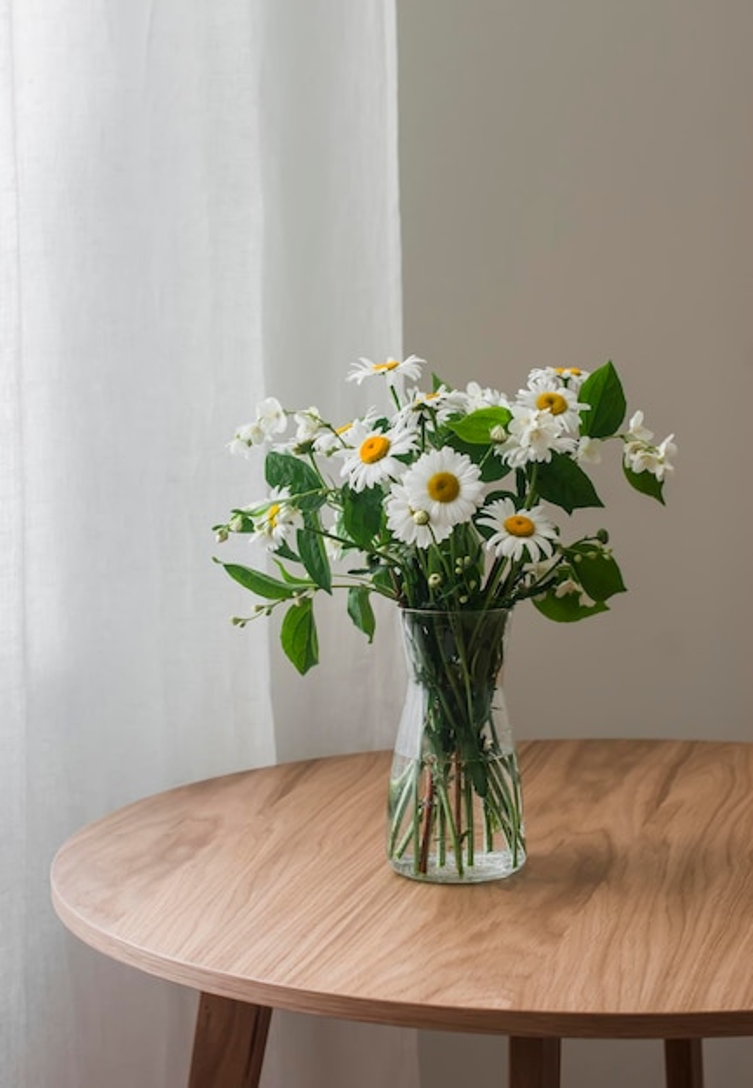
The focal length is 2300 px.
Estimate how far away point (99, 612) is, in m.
1.948
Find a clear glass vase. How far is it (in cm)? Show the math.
Position in the image: (454, 755)
Endpoints: (454, 612), (454, 880)
Apparent size = 880 - 612 = 268 px
Physical size ≈ 19.2 cm
Depth = focal length · physical size / apparent size = 2300 · 19.2 / 268 = 164.8 cm
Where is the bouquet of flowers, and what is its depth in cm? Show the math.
Position in the image: (446, 569)
Endpoints: (435, 876), (446, 386)
Apparent size = √((446 - 435)² + (876 - 386)²) = 490 px
Physical size ≈ 35.2 cm
Depth = focal length · physical size / apparent size = 2300 · 35.2 / 490 = 165.2 cm
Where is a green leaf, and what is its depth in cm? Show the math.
Position in the image: (263, 583)
Endpoints: (214, 560), (310, 588)
Apparent size = √((310 - 214)² + (588 - 560)²) = 100 px
Physical size ≈ 7.4 cm
Depth = focal length · physical size / apparent size = 2300 · 7.4 / 100 = 170.2 cm
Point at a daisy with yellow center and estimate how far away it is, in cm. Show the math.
Position in the image: (444, 489)
Endpoints: (433, 451), (453, 529)
Apparent size = √((453 - 433)² + (529 - 451)²) = 81 px
Physical size ≈ 5.5 cm
Depth = focal length · physical size / apparent size = 2300 · 5.5 / 81 = 156.2 cm
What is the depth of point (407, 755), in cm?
166.5
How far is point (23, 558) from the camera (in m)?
1.862
